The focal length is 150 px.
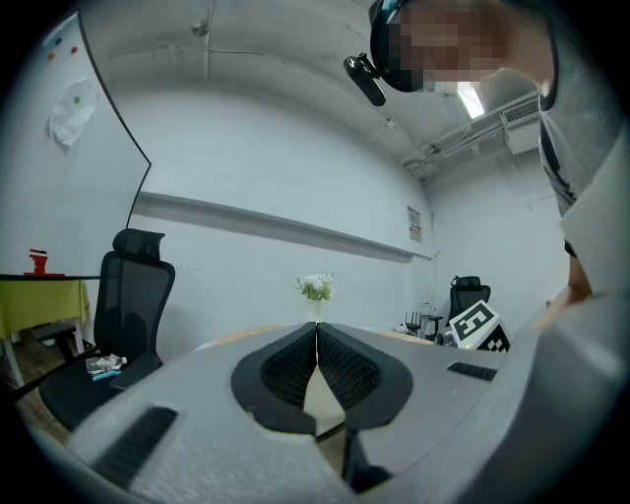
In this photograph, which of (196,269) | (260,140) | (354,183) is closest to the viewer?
(196,269)

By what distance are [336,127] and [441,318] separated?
2.785 metres

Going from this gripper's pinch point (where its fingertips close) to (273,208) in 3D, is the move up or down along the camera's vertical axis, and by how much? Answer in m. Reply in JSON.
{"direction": "up", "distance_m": 0.392}

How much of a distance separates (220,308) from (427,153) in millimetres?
3204

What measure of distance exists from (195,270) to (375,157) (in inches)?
99.84

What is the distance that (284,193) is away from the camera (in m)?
1.216

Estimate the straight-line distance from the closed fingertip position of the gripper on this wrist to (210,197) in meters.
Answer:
1.240

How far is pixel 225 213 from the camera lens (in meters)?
1.118

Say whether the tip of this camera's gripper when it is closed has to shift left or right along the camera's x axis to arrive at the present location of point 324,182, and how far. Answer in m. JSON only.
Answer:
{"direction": "right", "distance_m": 0.087}

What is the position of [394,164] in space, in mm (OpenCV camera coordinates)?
(1324, -1419, 2107)

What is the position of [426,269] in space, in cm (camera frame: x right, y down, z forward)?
(195.3, 34.1, 222.5)

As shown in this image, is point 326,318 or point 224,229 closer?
point 224,229

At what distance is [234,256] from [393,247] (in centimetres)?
181.4

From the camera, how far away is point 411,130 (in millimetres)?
1701

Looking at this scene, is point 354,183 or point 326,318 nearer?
point 326,318

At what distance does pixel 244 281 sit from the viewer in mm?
1133

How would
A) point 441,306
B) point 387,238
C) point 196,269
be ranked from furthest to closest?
point 441,306, point 387,238, point 196,269

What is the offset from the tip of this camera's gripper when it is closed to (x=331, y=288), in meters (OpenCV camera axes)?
(0.056, 0.100, 0.458)

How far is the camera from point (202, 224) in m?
1.029

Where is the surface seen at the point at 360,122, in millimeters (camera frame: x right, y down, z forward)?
(638, -1773, 1641)

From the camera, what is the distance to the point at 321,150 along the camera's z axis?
4.776ft

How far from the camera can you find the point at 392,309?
6.053 ft

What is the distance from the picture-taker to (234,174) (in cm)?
104.5

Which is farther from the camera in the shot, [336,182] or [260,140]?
[336,182]

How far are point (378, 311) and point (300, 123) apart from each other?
245.6cm

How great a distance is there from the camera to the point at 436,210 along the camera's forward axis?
7.628 feet

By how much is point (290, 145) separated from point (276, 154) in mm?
212
